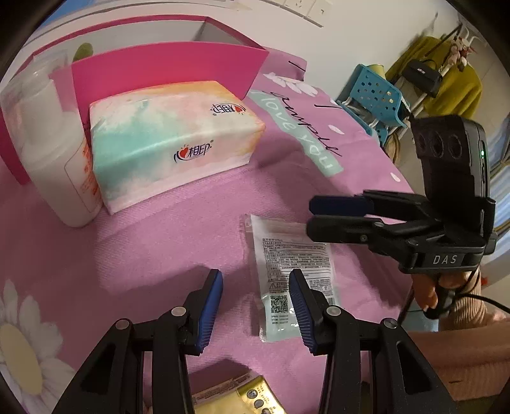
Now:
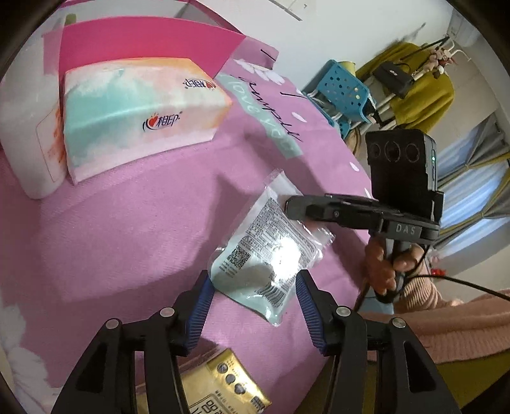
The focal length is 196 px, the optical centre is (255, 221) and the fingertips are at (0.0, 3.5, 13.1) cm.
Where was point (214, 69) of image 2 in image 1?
[243, 90]
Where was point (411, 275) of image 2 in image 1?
[462, 291]
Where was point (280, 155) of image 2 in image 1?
[320, 173]
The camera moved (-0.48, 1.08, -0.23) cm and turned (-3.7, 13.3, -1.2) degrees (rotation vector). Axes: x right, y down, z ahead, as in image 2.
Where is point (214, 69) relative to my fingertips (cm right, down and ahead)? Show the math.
Match in image 1: (243, 90)
Lens distortion: too large to triangulate
Depth ~ 17.6 cm
Right of the camera ~ -4.8 cm
Down from the camera ~ -18.0 cm
From the fingertips = (right, down, depth) - fingertips = (-4.8, -18.0, 17.6) - (0.0, 3.5, 13.1) = (-4.8, -21.5, 4.5) cm
Is that point where the fingertips would close? no
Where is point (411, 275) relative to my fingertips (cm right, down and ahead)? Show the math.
Match in image 1: (462, 291)
Lens distortion: too large to triangulate
Depth ~ 18.8 cm
Right of the camera ~ 20.1 cm
Down from the camera ~ 6.9 cm
From the fingertips = (right, down, depth) - fingertips = (20.1, 6.9, 18.8) - (0.0, 3.5, 13.1) = (20.1, 3.4, 5.7) cm
Is that point where the fingertips would close? no
